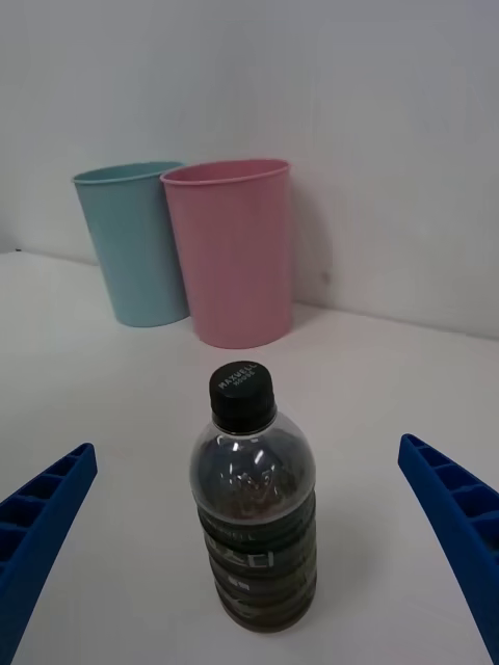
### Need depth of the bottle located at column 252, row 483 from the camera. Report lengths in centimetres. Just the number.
19.6

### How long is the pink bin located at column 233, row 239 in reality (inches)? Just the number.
10.3

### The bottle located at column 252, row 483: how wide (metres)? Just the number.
0.064

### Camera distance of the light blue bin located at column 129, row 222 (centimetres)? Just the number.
54.8

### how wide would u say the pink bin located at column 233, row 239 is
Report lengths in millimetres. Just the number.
142

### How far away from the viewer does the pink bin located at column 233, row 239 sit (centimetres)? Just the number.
47.8

